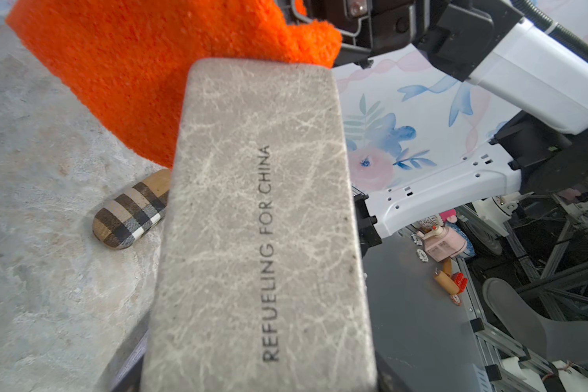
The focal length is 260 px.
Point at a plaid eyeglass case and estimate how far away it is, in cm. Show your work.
Location: (131, 218)
Endpoints: (123, 191), (152, 226)
Apparent size = √((152 - 123)² + (226 - 191)²) = 45 px
True size ≈ 6.3 cm
Distance from the camera = focal length × true size / apparent size = 260 × 6.3 / 45 = 36.4 cm
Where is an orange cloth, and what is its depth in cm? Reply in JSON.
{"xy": [143, 42], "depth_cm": 13.2}
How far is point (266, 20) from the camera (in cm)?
11.4
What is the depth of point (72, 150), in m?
0.421
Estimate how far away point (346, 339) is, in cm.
7.2
